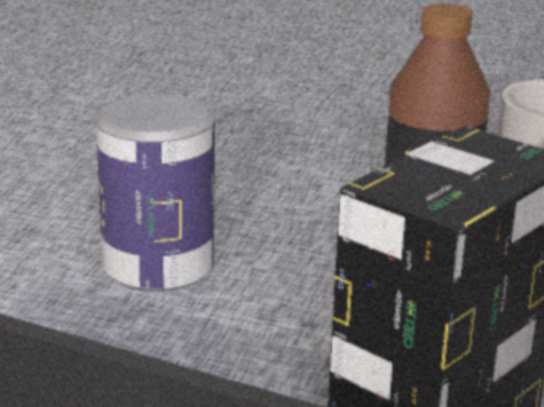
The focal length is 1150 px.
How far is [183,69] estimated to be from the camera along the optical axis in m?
1.115

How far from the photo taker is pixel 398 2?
1326mm

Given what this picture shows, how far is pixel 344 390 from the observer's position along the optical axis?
0.534 m

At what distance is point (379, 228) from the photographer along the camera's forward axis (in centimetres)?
48.9

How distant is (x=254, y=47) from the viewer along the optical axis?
3.866ft

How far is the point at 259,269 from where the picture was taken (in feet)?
2.504

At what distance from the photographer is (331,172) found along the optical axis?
90.6 centimetres
